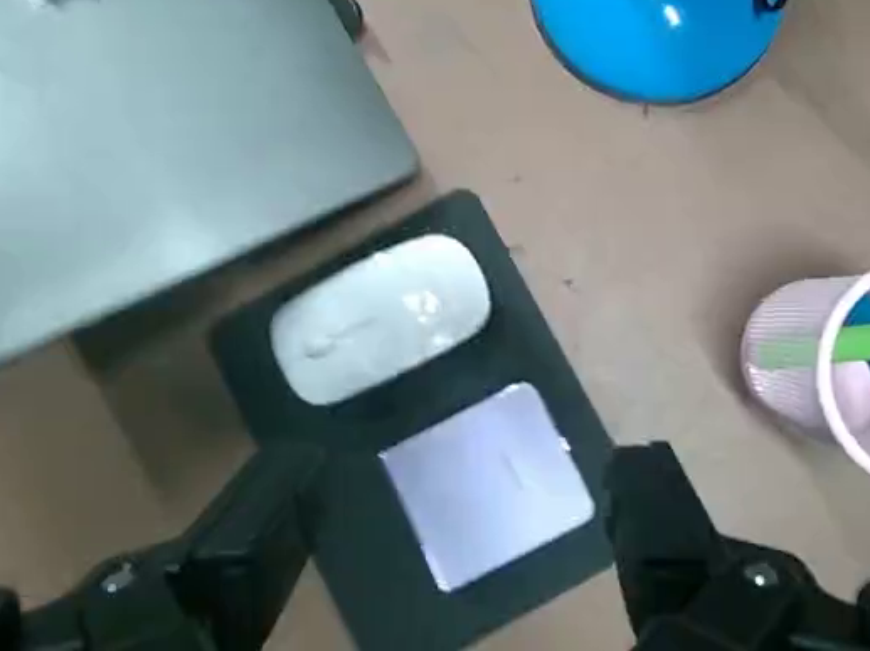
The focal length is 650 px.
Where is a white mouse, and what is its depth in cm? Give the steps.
Location: (406, 305)
Edge pixels: (281, 367), (479, 268)
Size in pixels = sqrt((479 - 281)^2 + (367 - 268)^2) = 221 px
Actual size ≈ 10.9 cm
Distance from the camera = focal length * actual size / size in pixels = 650 * 10.9 / 221 = 32.1 cm
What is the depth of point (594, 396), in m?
0.337
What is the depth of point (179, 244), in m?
0.283
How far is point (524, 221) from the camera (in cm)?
34.6
